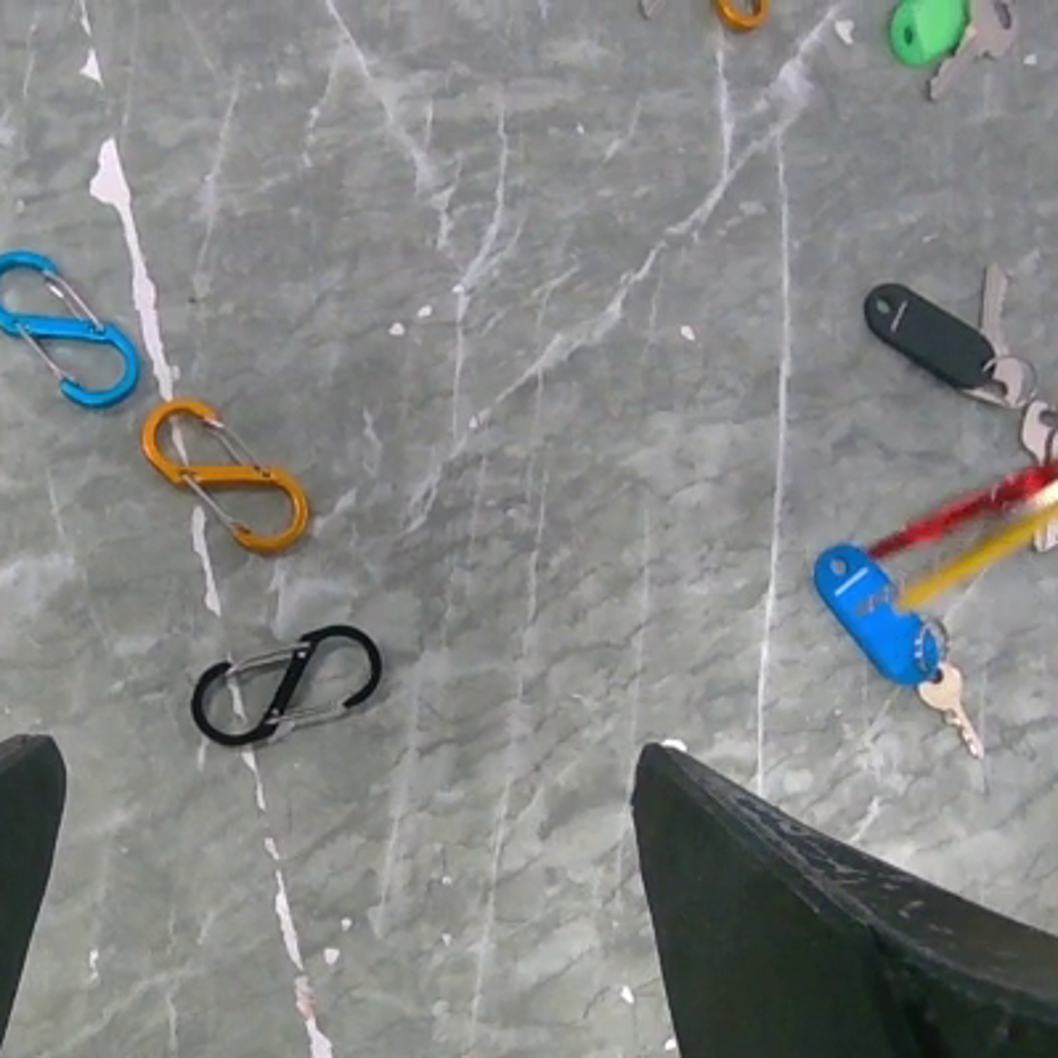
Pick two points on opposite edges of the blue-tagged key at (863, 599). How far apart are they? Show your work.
Actual span ≈ 4.9 cm
Edge pixels: (823, 552), (930, 677)
Apparent span = sqrt((930 - 823)^2 + (677 - 552)^2) = 165 px
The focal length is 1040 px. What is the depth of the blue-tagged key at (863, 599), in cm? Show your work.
Distance from the camera = focal length * actual span / apparent span = 1040 * 4.9 / 165 = 30.9 cm
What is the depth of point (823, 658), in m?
0.311
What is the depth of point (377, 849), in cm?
27.4
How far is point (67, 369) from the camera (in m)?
0.281
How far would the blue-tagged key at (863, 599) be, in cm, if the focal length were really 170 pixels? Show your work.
Distance from the camera = focal length * actual span / apparent span = 170 * 4.9 / 165 = 5.0 cm
